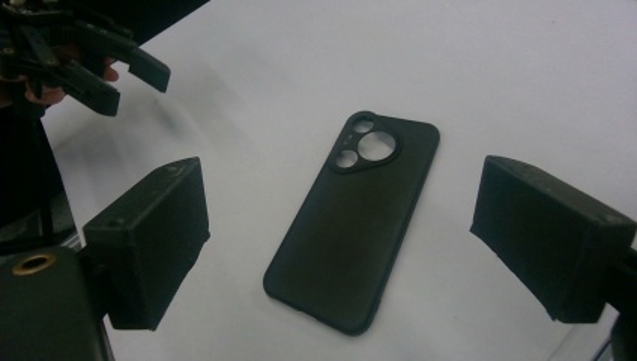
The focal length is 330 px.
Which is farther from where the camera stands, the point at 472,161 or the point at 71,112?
the point at 71,112

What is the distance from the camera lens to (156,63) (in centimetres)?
29.9

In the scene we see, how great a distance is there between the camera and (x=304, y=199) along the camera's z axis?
0.841ft

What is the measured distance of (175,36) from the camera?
1.559 feet

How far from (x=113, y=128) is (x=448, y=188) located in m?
0.376

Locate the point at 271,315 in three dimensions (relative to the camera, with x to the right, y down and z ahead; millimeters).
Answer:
(-31, 89, 214)

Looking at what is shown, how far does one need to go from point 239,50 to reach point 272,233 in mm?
262

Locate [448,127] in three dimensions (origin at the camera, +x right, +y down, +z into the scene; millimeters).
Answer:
(103, -42, 258)

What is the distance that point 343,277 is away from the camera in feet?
0.672

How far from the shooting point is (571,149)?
22.0 centimetres

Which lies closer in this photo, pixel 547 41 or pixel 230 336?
pixel 230 336

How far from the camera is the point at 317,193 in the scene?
0.804 ft

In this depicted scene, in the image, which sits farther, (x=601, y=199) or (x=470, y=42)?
(x=470, y=42)

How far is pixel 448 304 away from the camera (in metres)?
0.189

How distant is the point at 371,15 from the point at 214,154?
235mm

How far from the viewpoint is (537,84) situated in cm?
25.7

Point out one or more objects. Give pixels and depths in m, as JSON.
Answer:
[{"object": "case", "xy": [376, 187], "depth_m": 0.234}]

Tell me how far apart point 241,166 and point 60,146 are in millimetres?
268
